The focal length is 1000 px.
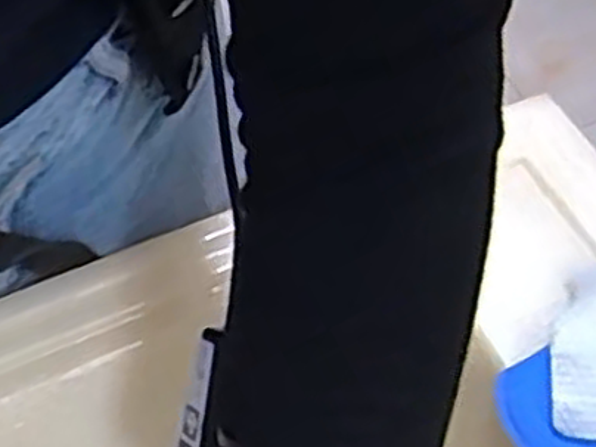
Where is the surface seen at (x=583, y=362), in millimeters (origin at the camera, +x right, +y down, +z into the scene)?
(135, 66, 493)

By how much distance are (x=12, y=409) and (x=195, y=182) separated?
160 millimetres

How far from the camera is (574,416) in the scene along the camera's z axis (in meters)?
0.489

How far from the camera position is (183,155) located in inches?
21.55

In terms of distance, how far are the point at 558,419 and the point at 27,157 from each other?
277 millimetres

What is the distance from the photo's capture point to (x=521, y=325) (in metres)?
0.546

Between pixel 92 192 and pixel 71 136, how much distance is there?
46 mm

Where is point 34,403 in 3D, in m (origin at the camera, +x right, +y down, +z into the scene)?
(-0.136, 0.092, 0.508)

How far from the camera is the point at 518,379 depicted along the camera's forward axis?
0.498m

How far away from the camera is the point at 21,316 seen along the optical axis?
512 millimetres

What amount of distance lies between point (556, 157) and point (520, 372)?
15.3cm

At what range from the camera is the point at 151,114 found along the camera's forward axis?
19.17 inches

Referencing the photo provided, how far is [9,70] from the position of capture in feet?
1.187

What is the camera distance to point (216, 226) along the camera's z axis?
55.9 centimetres

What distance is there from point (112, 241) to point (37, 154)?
124mm

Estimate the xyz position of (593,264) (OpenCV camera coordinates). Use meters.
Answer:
(0.158, 0.022, 0.553)

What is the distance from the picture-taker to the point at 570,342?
0.501m
